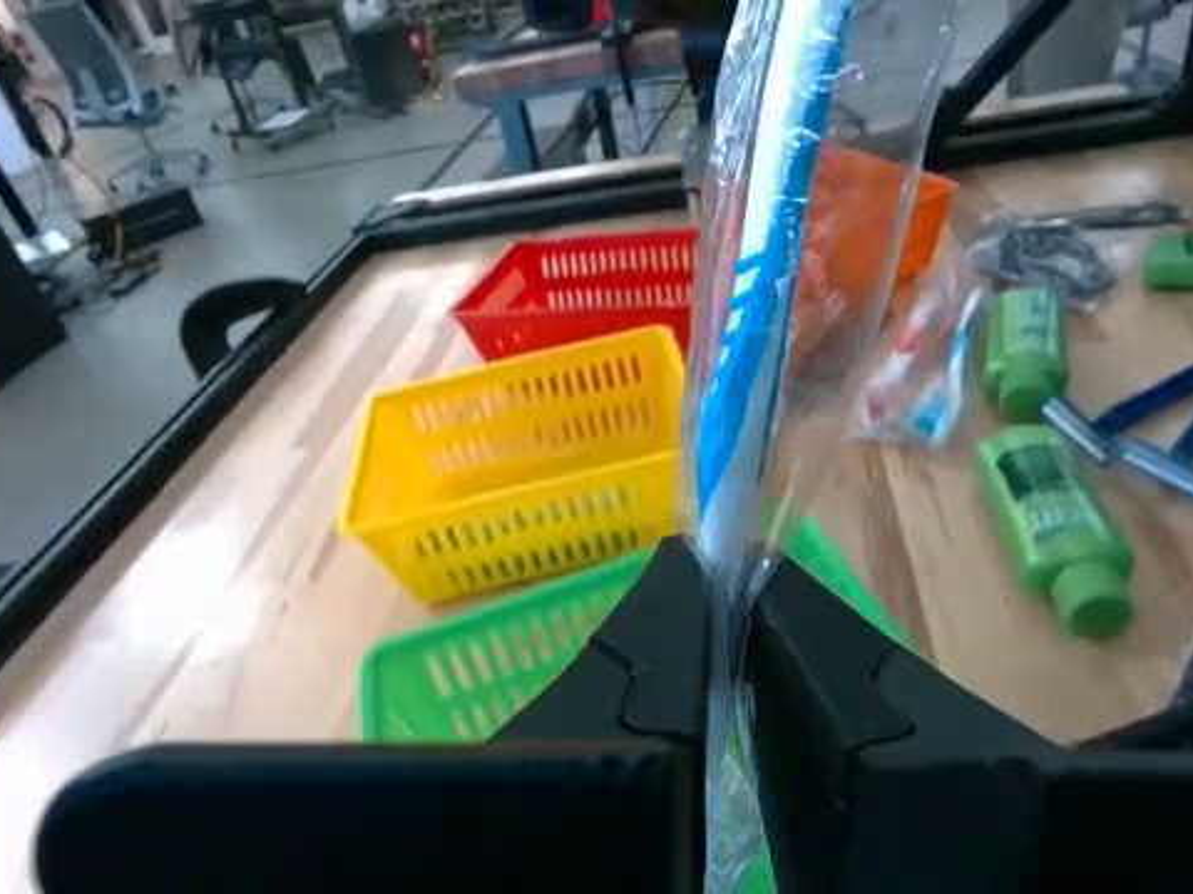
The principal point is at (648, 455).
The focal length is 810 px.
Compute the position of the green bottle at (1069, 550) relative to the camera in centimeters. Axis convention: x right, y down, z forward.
[15.3, 3.5, 28.9]
